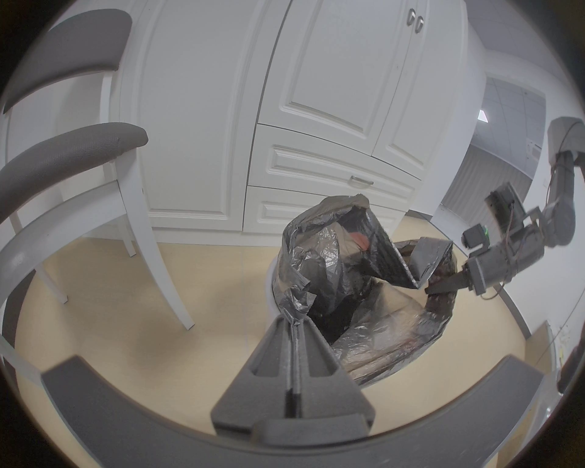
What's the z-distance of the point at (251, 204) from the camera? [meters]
0.509 m
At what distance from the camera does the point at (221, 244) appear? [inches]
23.2 in
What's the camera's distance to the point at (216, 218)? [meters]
0.507 m
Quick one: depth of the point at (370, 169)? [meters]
0.521 m
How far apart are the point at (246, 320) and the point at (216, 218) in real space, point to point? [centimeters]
34.0 cm
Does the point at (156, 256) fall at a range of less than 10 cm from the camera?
nope
